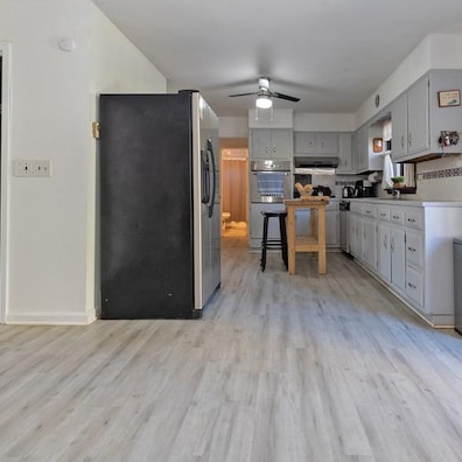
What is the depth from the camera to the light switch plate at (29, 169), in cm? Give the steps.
Opposite edges: (12, 168), (51, 168)
Physical size across the line of sight ~ 29.0 cm
Size in the image = 51 - 12 = 39 px
Focal length ~ 390 px
Distance from the camera = focal length * physical size / size in the image = 390 * 29.0 / 39 = 290.0 cm
